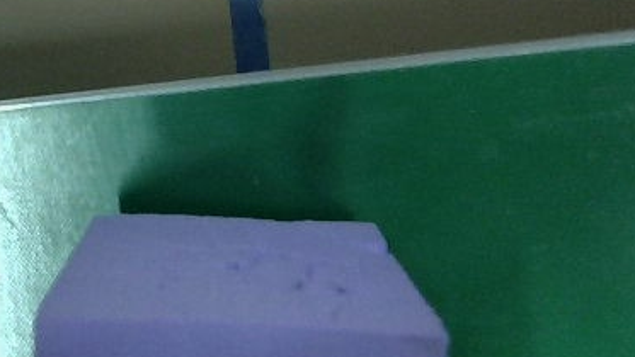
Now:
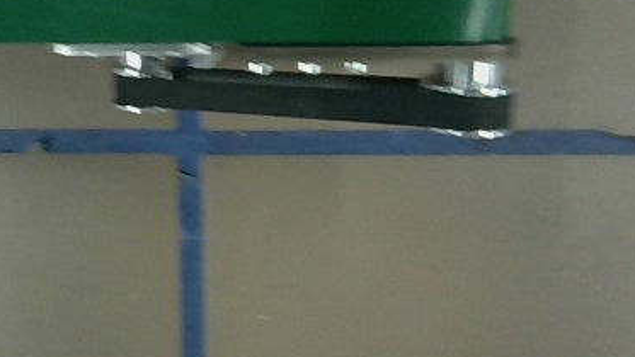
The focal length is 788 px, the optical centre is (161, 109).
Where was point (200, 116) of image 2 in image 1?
out of view
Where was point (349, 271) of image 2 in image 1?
out of view
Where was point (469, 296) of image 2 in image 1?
out of view
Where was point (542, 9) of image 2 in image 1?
out of view
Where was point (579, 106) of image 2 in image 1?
out of view
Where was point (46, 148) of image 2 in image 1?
out of view
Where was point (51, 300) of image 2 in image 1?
out of view
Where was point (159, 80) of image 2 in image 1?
out of view
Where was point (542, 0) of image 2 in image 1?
out of view
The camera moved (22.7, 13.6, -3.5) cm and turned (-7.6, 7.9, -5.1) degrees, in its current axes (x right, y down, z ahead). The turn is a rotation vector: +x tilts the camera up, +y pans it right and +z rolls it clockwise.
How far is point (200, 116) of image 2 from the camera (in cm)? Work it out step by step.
Match in image 1: out of view, so can't triangulate
Estimated depth: about 30.9 cm
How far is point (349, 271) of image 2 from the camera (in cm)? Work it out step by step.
Match in image 1: out of view, so can't triangulate
Estimated depth: about 32.1 cm
